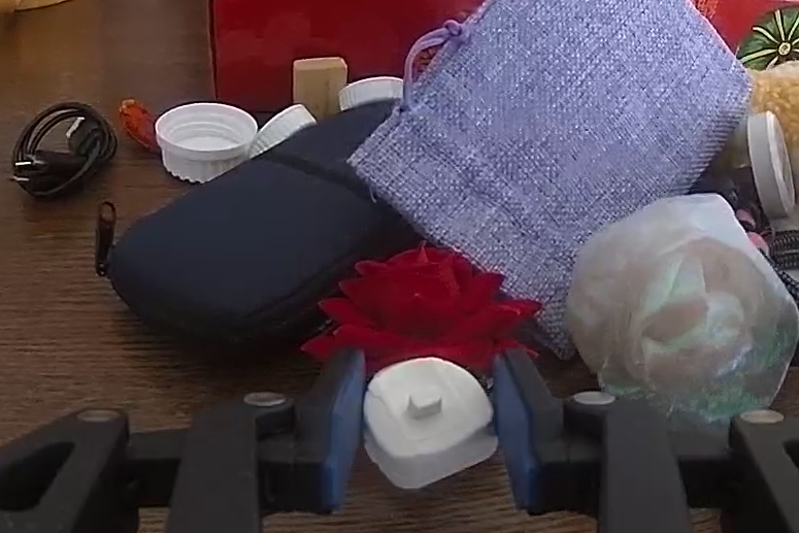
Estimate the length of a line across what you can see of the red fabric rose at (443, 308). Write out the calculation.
Physical size ~ 5.7 cm
Edges: (320, 307), (539, 309)
Apparent size = sqrt((539 - 320)**2 + (309 - 307)**2) = 219 px
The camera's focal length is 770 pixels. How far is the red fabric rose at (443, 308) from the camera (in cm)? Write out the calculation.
Distance = focal length * physical size / apparent size = 770 * 5.7 / 219 = 20.0 cm
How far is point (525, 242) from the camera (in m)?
0.225
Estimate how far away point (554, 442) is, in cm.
9.8
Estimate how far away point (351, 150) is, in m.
0.264
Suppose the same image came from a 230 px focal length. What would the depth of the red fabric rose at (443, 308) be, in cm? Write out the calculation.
Distance = focal length * physical size / apparent size = 230 * 5.7 / 219 = 6.0 cm
